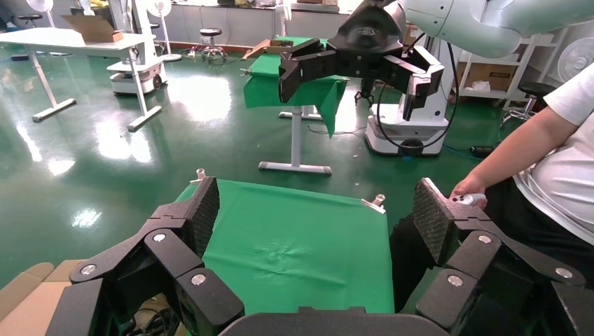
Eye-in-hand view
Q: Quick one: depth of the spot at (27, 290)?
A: 0.61 m.
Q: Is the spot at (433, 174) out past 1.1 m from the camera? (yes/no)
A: Yes.
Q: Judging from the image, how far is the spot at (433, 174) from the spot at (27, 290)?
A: 2.37 m.
